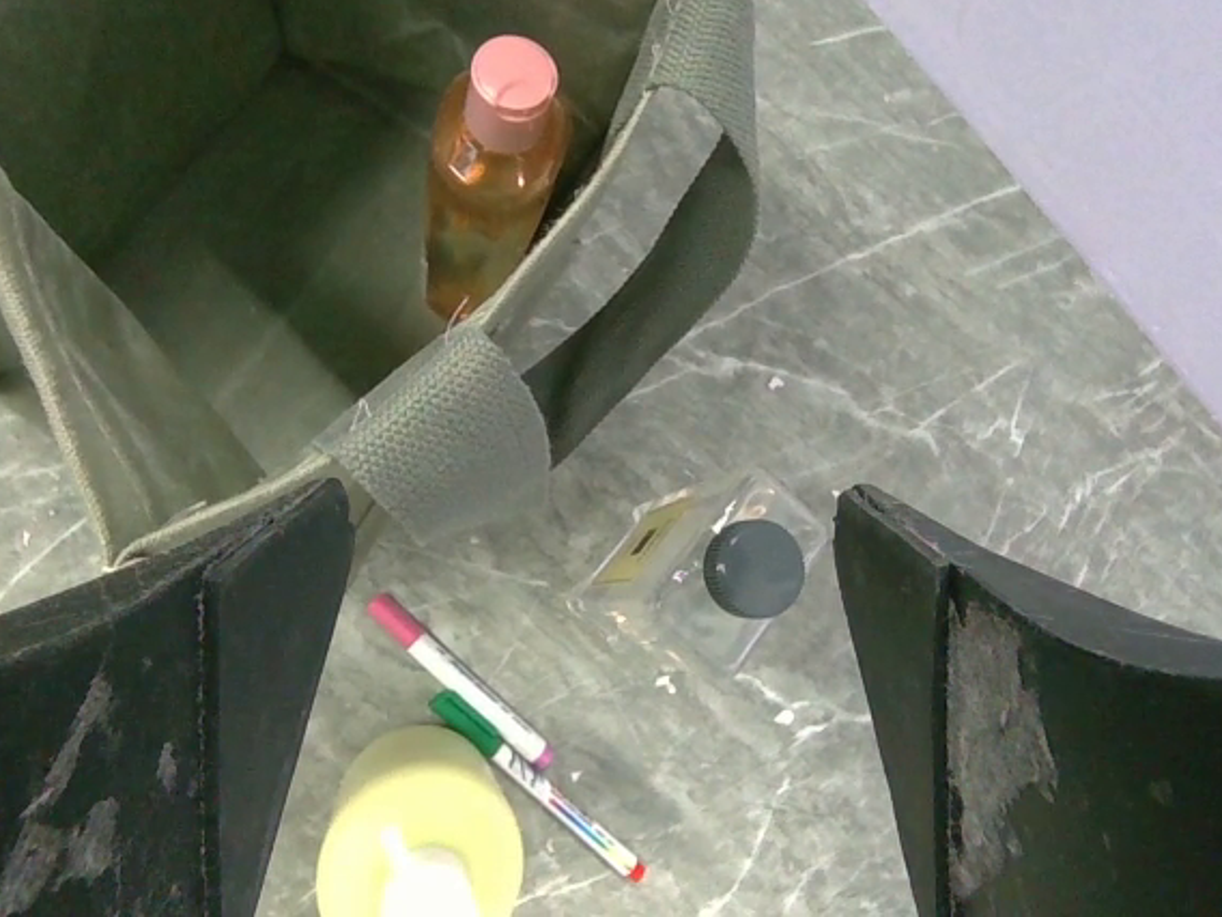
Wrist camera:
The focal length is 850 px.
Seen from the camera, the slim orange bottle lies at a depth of 0.32 m.
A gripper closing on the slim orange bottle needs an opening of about 0.05 m.
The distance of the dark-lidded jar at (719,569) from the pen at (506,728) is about 0.19 m.
